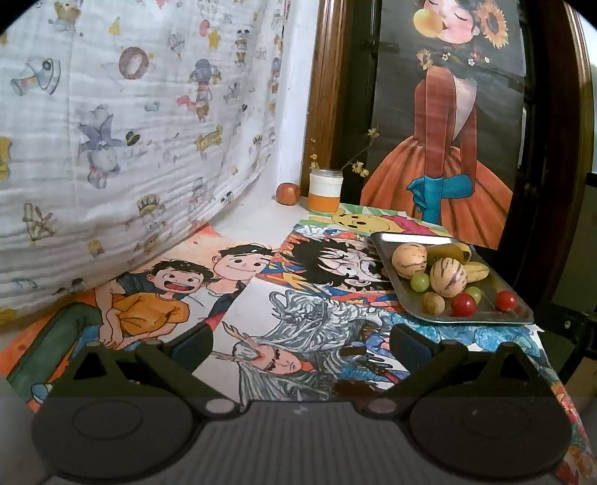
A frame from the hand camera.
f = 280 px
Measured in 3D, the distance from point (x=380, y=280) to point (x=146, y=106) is 0.356m.
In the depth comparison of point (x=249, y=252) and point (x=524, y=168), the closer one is point (x=249, y=252).
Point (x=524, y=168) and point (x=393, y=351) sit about 1.112m from each other.
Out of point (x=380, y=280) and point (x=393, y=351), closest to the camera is point (x=393, y=351).
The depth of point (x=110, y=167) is 0.198m.
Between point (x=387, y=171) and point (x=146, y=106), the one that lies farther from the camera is point (x=387, y=171).
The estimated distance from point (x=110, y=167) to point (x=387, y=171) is 0.887m.
